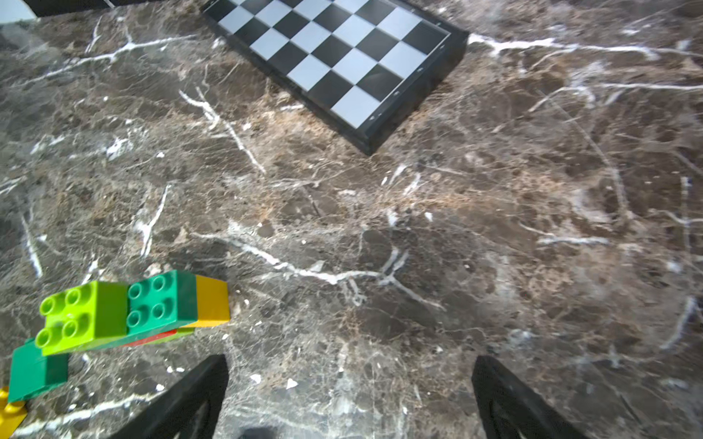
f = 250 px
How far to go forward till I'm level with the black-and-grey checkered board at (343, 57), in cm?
I'd say 22.3 cm.
